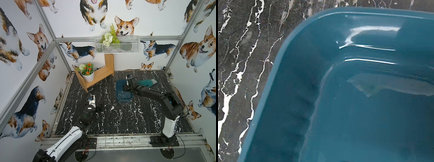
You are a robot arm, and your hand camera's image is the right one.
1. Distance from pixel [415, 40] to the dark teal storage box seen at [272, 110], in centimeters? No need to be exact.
My estimate is 13 centimeters.
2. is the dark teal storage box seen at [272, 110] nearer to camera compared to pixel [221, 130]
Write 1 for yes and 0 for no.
1
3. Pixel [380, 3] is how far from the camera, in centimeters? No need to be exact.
Looks like 23 centimeters.
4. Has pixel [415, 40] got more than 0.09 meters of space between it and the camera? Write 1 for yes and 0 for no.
1
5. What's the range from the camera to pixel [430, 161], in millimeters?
About 160 millimeters from the camera.
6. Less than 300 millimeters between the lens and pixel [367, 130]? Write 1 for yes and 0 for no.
1
